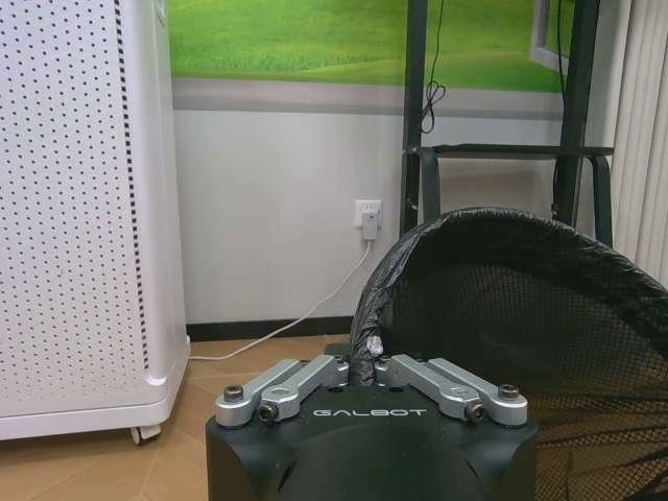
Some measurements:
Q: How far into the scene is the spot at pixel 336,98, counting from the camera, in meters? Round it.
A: 1.2 meters.
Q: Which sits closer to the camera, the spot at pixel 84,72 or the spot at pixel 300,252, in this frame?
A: The spot at pixel 84,72.
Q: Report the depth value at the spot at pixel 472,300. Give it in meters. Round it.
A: 0.3 meters.
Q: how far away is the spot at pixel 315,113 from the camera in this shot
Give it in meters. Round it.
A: 1.2 meters.
